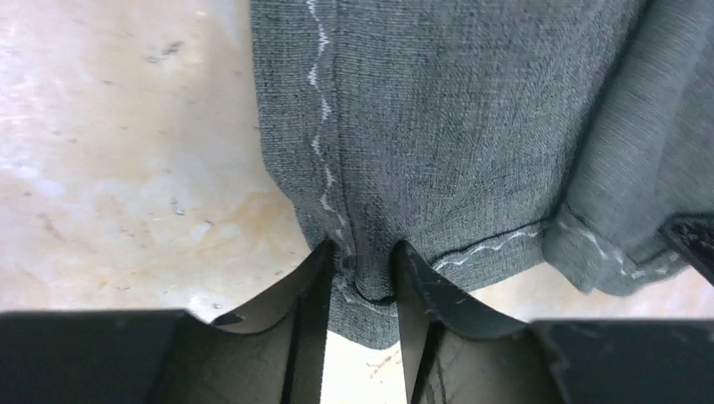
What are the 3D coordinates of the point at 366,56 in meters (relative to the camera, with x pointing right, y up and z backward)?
(0.001, 0.050, -0.124)

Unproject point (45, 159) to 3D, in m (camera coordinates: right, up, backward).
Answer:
(-0.098, 0.013, -0.111)

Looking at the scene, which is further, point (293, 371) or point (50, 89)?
point (50, 89)

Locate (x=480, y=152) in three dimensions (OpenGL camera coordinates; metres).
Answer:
(0.048, 0.020, -0.149)

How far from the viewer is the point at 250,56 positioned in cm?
11.5

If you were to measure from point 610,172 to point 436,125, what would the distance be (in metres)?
0.085

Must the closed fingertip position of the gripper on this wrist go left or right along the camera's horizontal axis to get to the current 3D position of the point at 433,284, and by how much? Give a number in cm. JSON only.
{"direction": "right", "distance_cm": 1.9}

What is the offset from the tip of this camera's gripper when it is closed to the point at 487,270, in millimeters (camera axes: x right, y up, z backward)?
(61, -14, -29)

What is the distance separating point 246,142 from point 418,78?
6.5 centimetres

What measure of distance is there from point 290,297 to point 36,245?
0.320 feet

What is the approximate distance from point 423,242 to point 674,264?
0.519ft

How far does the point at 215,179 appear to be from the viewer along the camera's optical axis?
0.128 meters

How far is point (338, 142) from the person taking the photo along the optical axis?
0.131 m

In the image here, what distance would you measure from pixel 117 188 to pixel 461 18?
0.429ft

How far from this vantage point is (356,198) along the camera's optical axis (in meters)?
0.139

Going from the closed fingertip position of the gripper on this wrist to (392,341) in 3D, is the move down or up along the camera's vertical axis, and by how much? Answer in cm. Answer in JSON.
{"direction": "down", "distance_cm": 4.7}

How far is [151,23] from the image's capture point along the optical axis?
104mm

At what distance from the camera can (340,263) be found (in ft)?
0.476

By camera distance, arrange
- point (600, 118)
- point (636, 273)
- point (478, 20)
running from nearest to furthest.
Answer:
point (478, 20)
point (600, 118)
point (636, 273)

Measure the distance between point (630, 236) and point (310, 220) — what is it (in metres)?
0.159

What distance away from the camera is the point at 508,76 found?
139 mm

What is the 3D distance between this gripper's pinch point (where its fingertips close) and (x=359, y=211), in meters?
0.018

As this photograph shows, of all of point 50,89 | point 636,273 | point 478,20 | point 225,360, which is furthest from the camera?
point 636,273

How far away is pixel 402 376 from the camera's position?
20.5cm

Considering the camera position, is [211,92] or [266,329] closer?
[266,329]

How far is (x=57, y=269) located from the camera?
125 mm

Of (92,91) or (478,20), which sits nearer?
(92,91)
